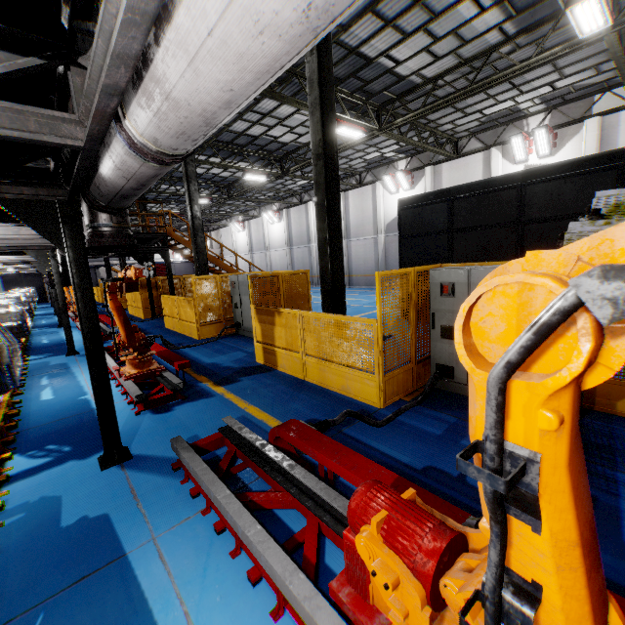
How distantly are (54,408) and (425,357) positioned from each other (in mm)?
7289

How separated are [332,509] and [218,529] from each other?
1097 millimetres

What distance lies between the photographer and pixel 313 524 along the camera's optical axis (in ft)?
9.12

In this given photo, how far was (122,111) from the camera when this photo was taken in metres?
1.88

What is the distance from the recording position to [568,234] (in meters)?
0.89

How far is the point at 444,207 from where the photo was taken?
10.4 meters

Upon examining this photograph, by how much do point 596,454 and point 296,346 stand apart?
4.90 metres

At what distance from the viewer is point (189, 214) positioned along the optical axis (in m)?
12.4

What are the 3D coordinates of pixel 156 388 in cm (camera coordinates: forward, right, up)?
(635, -316, -154)

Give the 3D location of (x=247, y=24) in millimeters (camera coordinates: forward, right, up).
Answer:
(1023, -213, 942)

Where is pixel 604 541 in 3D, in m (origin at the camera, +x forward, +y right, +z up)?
(2.62, 2.45, -1.92)

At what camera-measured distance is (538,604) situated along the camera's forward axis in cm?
91

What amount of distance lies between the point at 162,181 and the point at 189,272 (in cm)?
3253

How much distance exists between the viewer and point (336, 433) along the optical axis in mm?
4543

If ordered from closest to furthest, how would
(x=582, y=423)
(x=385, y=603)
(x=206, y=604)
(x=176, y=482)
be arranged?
(x=385, y=603) → (x=206, y=604) → (x=176, y=482) → (x=582, y=423)

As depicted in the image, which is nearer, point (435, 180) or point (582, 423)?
point (582, 423)

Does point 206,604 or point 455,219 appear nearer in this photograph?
point 206,604

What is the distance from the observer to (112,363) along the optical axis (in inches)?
298

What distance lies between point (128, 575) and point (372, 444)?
9.39 feet

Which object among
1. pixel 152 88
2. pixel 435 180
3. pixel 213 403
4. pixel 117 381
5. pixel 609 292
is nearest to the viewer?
pixel 609 292

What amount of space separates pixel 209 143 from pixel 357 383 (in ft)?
54.1

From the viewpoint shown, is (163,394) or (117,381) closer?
(163,394)

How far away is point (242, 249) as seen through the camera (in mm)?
40531
